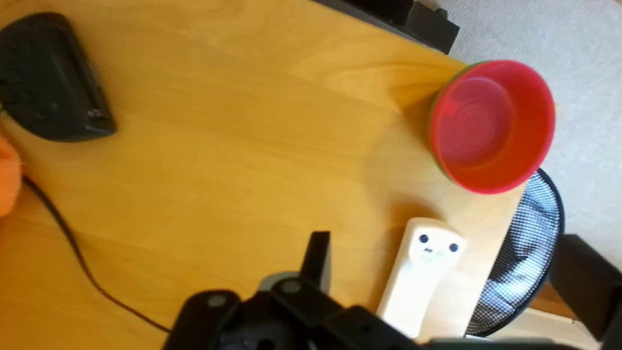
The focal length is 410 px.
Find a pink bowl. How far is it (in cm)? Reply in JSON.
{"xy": [491, 127], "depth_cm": 41.3}
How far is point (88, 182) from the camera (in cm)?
37.9
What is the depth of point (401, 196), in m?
0.428
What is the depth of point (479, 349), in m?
0.093
